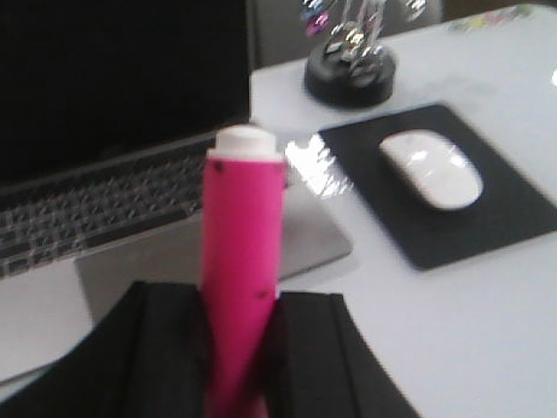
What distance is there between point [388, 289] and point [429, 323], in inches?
1.6 inches or so.

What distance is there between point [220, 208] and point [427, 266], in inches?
16.6 inches or so.

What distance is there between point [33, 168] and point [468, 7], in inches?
48.1 inches or so.

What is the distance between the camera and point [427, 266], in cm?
Depth: 50.1 centimetres.

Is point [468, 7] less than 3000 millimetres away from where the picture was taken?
yes

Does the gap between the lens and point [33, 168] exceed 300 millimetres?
yes

